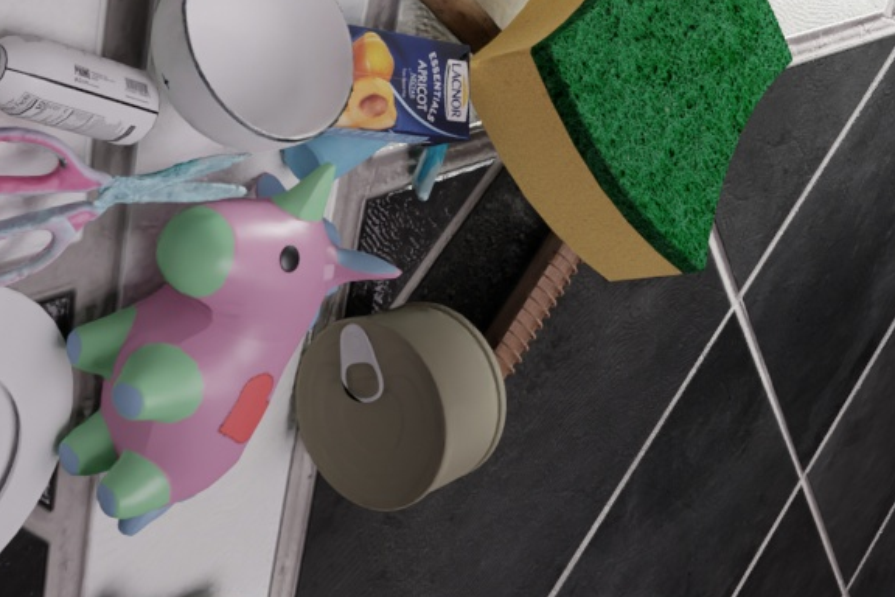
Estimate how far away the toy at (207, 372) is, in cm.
82.1
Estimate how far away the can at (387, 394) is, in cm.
96.6
